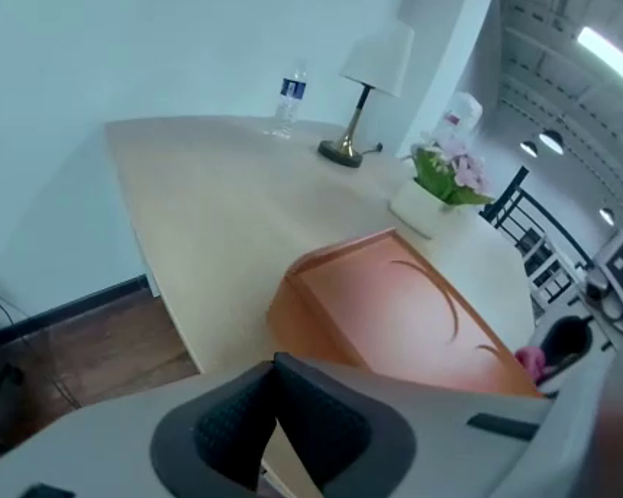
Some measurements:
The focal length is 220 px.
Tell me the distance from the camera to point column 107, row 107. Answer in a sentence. The camera's distance to point column 107, row 107 comes out to 13.4 inches.
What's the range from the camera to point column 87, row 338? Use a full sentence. The image puts point column 87, row 338 at a depth of 22.0 inches.
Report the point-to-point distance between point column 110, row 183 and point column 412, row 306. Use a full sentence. The Euclidean distance from point column 110, row 183 to point column 412, row 306 measures 29.9 inches.
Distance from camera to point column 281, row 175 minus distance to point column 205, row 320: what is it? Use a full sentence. The additional distance from the camera to point column 281, row 175, beyond point column 205, row 320, is 9.5 inches.
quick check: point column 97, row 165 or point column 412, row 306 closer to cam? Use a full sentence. Of the two, point column 97, row 165 and point column 412, row 306, the one nearest the camera is point column 412, row 306.
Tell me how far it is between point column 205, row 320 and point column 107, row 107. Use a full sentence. The Euclidean distance from point column 205, row 320 to point column 107, row 107 measures 24.0 inches.
